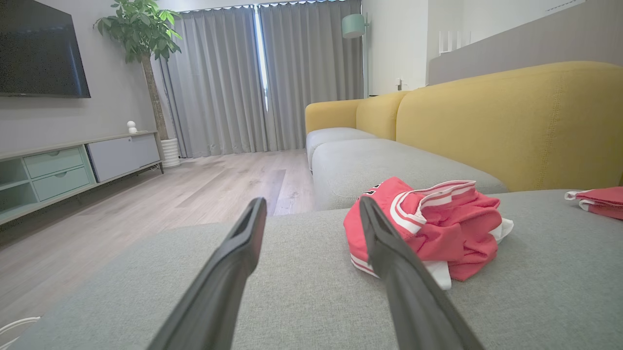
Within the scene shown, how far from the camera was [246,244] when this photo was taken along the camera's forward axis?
0.240 feet

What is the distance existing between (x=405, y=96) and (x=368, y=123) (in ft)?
2.253

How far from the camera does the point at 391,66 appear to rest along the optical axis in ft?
7.996

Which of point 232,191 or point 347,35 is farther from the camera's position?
point 347,35

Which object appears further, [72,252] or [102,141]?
[102,141]

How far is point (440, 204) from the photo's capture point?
27.9cm

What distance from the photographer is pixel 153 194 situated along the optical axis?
2.006 m

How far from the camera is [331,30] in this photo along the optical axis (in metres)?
3.366

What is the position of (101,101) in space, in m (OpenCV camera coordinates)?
(-2.132, -0.859, 2.330)

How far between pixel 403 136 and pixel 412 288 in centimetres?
165.6

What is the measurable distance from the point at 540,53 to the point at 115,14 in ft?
12.221

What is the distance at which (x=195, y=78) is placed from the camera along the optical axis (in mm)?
3451

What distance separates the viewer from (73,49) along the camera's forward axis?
75.26 inches

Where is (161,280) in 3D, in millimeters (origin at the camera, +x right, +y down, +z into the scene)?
(-207, 132, 322)

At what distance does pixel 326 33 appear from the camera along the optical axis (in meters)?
3.373

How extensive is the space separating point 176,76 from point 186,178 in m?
1.963

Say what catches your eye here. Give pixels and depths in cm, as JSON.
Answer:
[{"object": "garment", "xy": [438, 228], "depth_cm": 25.4}, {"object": "TV cabinet", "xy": [73, 165], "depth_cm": 164.6}]
